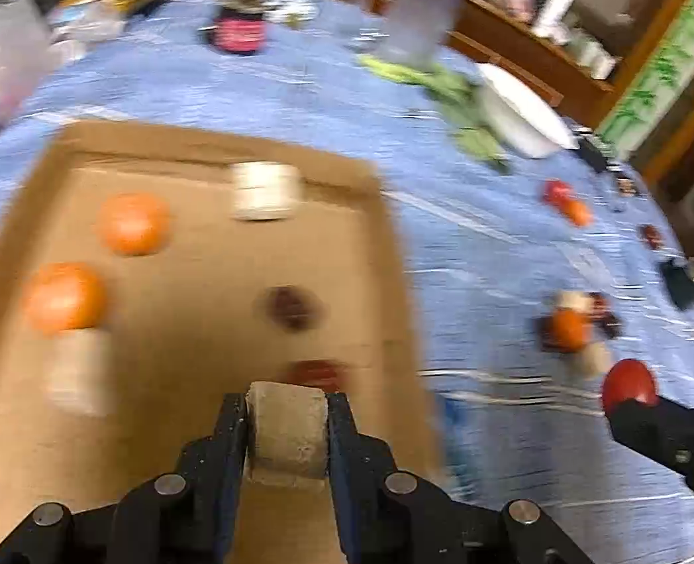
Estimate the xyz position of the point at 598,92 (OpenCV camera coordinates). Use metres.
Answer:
(0.678, -0.491, 0.834)

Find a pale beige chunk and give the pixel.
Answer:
[288,439]

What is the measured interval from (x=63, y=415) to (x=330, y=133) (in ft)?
0.88

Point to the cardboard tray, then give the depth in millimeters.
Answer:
(374, 276), 241 millimeters

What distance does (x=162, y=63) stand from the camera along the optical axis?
303mm

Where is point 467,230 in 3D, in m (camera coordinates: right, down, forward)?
(0.096, -0.041, 0.314)

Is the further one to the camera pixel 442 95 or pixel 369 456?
pixel 442 95

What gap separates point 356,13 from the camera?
54.8 cm

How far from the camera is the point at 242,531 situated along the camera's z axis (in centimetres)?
14.4

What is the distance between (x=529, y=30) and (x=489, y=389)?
939 mm

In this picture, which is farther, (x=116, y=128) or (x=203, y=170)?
(x=203, y=170)

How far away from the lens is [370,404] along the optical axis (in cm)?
20.2

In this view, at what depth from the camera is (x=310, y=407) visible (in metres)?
0.11

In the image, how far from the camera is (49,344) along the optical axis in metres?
0.15

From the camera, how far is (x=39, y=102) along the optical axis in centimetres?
23.0

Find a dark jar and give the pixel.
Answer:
(239, 30)

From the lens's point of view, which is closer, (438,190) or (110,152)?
(110,152)

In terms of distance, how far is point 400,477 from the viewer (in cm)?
8.0

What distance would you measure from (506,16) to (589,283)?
30.15 inches

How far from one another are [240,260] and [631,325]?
39.8 centimetres
